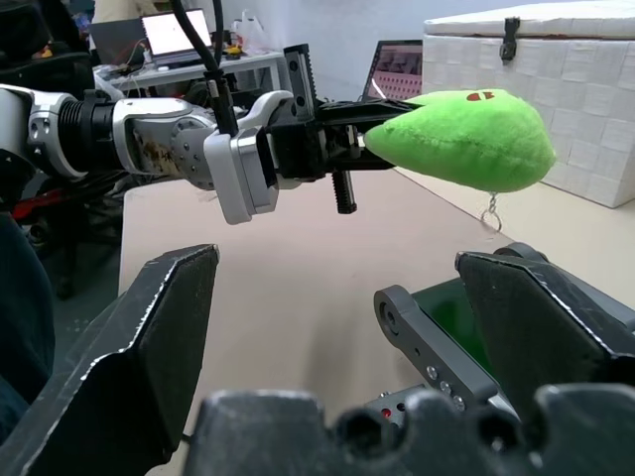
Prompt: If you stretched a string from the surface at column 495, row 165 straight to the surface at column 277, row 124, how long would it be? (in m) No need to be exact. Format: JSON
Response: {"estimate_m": 0.12}

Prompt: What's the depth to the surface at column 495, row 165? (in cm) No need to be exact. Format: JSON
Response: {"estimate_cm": 17}

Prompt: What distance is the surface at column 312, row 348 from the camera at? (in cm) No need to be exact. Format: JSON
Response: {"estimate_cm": 29}

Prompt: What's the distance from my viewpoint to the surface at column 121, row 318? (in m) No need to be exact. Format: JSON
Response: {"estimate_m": 0.06}

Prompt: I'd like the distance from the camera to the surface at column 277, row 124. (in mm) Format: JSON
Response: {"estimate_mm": 223}

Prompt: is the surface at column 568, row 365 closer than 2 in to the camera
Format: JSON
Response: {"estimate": false}

